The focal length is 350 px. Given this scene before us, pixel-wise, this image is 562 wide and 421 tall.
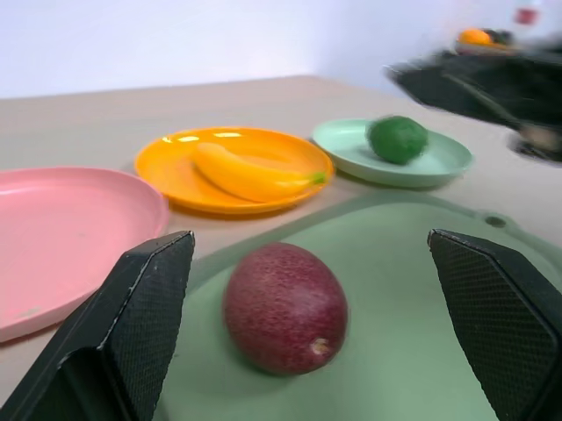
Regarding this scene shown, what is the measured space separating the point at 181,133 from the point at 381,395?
0.338m

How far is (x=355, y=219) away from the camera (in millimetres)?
304

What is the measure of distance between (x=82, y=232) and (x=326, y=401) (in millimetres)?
215

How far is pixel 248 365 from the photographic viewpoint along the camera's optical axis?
0.568 ft

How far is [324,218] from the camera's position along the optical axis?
306 mm

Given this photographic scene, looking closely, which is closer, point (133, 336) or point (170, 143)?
point (133, 336)

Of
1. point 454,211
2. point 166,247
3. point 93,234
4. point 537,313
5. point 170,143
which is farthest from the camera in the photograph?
point 170,143

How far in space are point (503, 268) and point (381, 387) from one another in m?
0.119

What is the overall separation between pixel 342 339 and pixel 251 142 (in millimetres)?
315

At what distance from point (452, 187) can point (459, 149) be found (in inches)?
2.79

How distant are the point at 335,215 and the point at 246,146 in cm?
17.0

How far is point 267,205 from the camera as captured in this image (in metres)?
0.292

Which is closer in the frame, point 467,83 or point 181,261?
point 181,261

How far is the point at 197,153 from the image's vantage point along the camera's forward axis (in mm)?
345

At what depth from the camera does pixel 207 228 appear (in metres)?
0.284

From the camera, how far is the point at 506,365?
68 mm

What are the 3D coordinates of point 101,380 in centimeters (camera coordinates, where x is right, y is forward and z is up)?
(-3.1, 5.8, -2.9)

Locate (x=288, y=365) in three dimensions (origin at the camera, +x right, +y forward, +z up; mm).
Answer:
(3, 151, -67)

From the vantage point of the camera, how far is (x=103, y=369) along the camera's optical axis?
0.187 feet

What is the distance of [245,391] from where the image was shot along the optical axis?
160 millimetres

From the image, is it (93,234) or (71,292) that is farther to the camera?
(93,234)

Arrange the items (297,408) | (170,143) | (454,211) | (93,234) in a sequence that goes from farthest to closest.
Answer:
(170,143) → (454,211) → (93,234) → (297,408)

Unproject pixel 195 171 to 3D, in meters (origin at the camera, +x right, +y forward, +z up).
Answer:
(-0.091, 0.364, 0.043)
